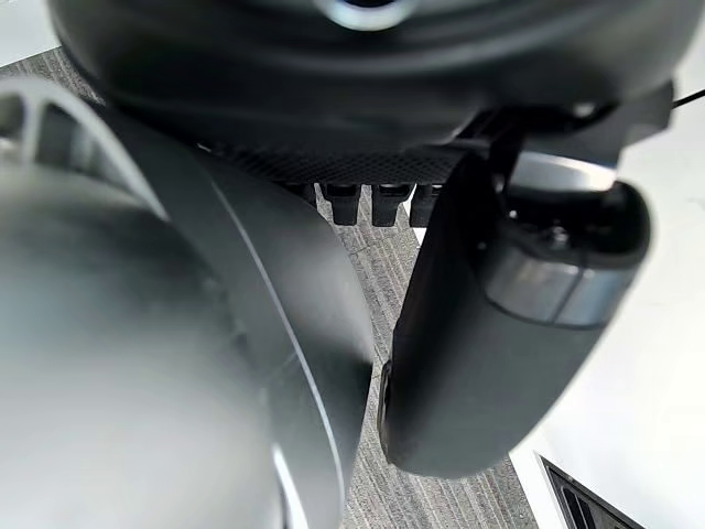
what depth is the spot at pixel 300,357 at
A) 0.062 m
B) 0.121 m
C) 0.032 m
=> A)
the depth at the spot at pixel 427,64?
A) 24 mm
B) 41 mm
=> B)
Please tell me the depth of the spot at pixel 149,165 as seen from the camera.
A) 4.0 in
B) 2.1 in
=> B)
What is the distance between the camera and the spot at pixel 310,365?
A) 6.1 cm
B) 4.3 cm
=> A)
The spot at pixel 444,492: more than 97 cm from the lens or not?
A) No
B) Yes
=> A)
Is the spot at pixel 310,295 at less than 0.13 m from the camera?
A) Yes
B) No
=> A)
